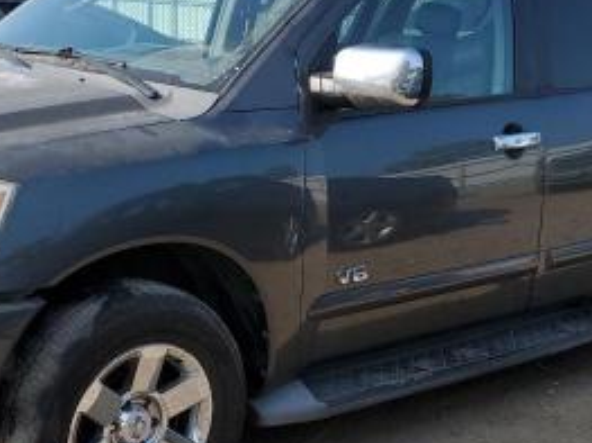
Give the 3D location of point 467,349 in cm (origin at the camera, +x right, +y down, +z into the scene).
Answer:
(63, 47, 441)

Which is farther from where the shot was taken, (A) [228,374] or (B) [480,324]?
(B) [480,324]

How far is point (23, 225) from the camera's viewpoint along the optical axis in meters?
3.01

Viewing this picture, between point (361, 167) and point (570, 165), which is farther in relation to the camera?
point (570, 165)

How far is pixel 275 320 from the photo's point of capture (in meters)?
3.68

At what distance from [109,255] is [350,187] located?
888mm

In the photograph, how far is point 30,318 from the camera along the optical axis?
3.03 metres

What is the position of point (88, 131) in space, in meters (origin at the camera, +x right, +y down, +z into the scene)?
(-0.58, -0.25, 3.31)

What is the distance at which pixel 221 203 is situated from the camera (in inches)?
135

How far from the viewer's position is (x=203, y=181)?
3.40 meters

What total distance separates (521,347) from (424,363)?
0.52 metres

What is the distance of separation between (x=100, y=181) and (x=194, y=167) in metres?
0.33

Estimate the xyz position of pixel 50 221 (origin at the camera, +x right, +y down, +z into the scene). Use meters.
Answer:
(-0.64, 0.00, 3.06)

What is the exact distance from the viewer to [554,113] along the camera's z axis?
4571 mm

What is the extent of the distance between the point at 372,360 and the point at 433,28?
1.18m

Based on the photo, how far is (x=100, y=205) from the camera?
3.15 metres

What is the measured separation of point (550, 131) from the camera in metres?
4.52

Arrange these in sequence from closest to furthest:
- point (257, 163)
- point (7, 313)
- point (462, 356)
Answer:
point (7, 313)
point (257, 163)
point (462, 356)

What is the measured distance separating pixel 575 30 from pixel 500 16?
0.46 meters

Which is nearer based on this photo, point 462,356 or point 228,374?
point 228,374

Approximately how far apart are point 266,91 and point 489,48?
1.11 meters

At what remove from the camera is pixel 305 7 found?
3836 mm

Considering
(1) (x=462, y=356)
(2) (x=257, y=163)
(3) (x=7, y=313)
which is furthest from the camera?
(1) (x=462, y=356)
